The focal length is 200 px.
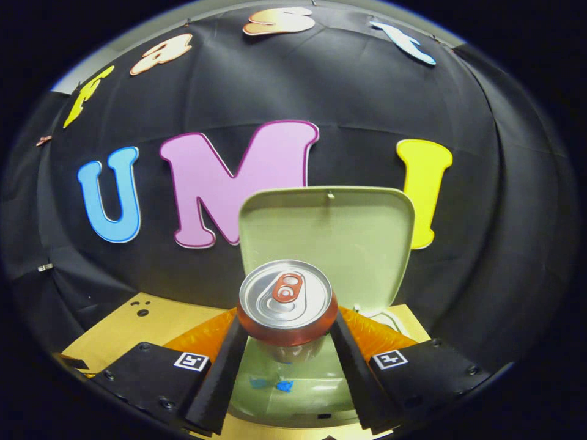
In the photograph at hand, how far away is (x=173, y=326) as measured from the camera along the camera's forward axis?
49.2 cm

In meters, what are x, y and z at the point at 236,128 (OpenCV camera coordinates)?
(-0.114, -0.213, 0.348)

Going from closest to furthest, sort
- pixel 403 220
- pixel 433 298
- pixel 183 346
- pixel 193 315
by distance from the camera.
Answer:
pixel 183 346 < pixel 403 220 < pixel 433 298 < pixel 193 315

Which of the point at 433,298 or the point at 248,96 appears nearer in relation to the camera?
the point at 248,96

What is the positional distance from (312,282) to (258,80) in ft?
1.431

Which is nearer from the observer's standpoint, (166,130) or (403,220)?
(403,220)

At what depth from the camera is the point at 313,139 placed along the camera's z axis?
35.5 centimetres

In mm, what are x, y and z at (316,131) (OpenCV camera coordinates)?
(47, -199, 349)

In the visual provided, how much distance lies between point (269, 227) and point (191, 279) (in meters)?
0.465

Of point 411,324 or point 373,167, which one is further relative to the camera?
point 411,324

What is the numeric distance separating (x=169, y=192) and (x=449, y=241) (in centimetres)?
74.6

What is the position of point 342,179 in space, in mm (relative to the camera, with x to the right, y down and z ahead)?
(99, -93, 383)

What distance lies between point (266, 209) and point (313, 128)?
0.254 m

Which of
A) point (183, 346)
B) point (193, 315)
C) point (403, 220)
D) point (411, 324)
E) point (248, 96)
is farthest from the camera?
point (193, 315)

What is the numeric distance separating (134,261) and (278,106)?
0.681m

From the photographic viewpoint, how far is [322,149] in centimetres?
36.3

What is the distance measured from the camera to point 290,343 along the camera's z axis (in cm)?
9.2

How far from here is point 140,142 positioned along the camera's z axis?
0.339 metres

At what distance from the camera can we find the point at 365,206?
19.0cm

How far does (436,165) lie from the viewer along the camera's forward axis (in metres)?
0.350

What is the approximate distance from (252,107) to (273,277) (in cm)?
37.8

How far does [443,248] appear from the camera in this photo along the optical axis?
0.426 metres

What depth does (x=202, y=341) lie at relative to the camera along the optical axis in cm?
7.7
